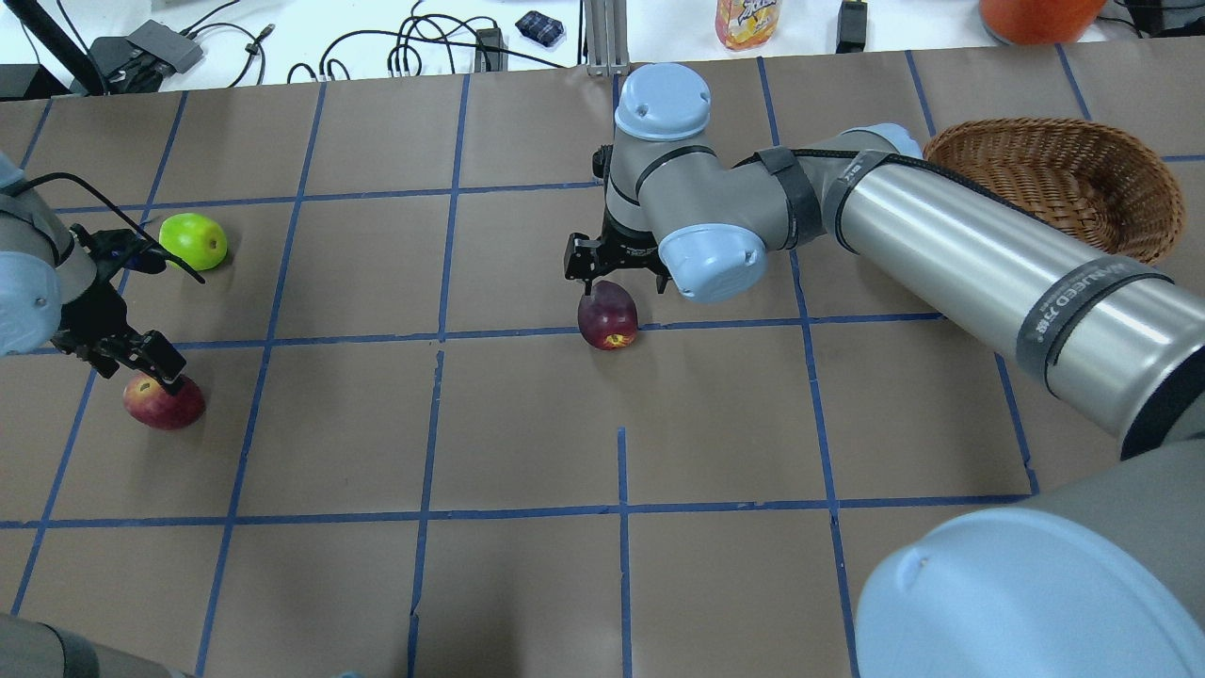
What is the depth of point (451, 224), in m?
0.969
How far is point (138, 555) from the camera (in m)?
0.796
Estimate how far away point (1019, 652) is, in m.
0.182
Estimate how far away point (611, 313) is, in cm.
81.6
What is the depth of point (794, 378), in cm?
84.0
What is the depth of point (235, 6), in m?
1.306
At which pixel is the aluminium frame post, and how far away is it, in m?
(605, 21), 0.977 m
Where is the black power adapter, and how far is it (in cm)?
(852, 18), 116.6 cm
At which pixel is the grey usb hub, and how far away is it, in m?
(177, 50), 1.226 m
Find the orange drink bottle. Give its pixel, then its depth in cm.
(739, 24), 114.6 cm
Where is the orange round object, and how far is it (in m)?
(1023, 22), 1.099 m
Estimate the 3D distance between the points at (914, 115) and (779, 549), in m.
0.685
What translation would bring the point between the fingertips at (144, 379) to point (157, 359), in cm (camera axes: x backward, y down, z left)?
7.8, -2.7, -6.9
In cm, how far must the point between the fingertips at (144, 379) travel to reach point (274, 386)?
14.2
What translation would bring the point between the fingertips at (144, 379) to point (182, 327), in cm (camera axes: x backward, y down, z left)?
-12.8, -6.6, 3.7
